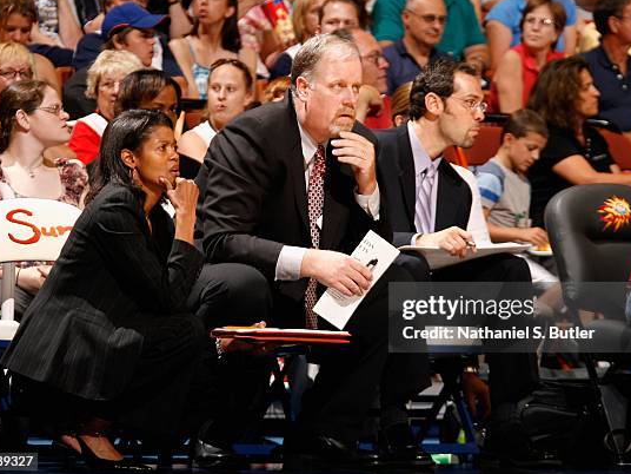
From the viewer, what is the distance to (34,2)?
51.3 ft

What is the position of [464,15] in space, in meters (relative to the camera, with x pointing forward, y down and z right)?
(18.31, -1.57, 1.06)

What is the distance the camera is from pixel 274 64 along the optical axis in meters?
15.7

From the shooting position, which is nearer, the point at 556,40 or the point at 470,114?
the point at 470,114

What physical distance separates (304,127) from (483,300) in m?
1.20

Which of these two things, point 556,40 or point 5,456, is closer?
point 5,456

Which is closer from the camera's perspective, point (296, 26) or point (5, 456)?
point (5, 456)

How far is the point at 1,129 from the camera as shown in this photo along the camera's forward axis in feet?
37.9

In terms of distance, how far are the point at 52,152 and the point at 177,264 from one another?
388 centimetres

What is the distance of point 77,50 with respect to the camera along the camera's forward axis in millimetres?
15223

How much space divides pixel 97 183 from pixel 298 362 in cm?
174

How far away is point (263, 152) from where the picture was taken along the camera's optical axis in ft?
30.0

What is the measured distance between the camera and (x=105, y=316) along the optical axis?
8.51 metres

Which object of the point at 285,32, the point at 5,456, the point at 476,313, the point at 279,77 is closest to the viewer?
the point at 5,456

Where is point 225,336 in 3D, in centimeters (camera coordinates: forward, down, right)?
(826, 32, -29)

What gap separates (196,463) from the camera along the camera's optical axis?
892 cm

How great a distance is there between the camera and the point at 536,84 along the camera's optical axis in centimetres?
1504

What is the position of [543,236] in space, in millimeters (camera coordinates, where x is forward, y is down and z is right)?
(13348, -3, 1180)

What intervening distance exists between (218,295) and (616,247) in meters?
2.92

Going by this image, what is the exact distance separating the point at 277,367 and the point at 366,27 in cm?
736

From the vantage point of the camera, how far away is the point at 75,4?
16.2 m

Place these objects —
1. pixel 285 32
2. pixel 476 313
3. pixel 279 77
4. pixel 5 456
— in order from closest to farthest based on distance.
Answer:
1. pixel 5 456
2. pixel 476 313
3. pixel 279 77
4. pixel 285 32

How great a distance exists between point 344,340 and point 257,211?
0.95m
